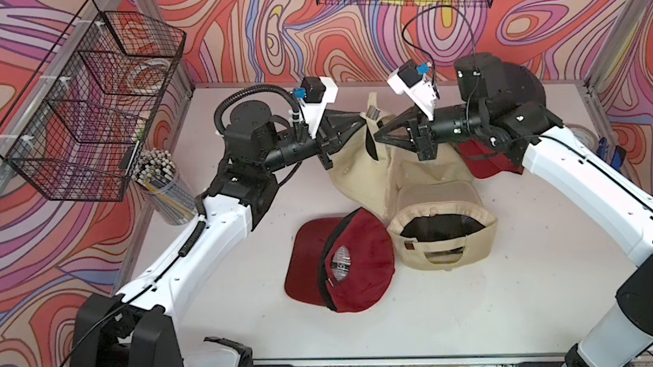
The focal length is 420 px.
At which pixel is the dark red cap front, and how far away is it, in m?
(346, 263), 0.890 m
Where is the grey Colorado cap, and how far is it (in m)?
(503, 83), 0.603 m
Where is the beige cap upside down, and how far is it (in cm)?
(434, 226), 89.2 cm
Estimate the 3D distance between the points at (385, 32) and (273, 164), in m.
0.612
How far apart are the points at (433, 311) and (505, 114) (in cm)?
46.4
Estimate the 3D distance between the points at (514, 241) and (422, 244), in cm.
27.8
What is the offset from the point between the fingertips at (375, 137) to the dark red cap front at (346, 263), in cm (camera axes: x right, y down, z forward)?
-5.8, 27.0, 17.8
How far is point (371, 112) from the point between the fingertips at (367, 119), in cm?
1.9
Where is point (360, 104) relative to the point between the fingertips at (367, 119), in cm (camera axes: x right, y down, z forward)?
-1.2, -2.4, -1.9
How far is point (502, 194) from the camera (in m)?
0.999
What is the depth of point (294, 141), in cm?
65.4
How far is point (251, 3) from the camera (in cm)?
107.0
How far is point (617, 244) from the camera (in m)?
0.491
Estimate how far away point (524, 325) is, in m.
0.829
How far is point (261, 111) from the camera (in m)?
0.599
